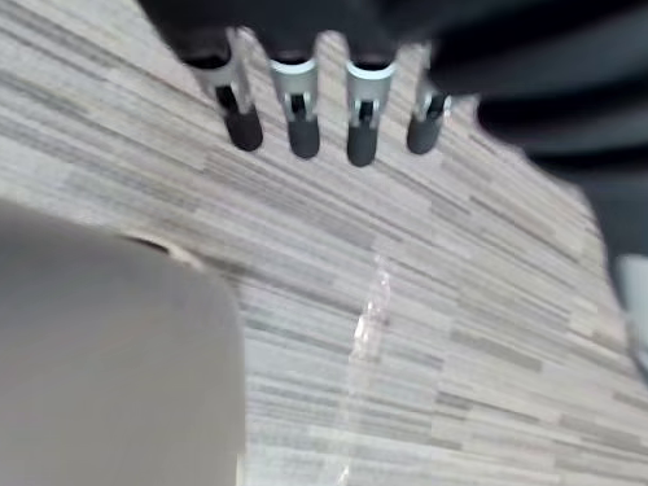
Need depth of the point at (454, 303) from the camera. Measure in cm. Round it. About 80 cm.
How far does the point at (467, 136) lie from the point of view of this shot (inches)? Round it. About 34 in.
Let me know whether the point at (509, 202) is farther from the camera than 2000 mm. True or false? False.
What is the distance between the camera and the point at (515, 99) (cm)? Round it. About 9 cm.
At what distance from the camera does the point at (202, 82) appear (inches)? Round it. About 6 in.
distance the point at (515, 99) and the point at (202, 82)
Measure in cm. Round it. About 11 cm.
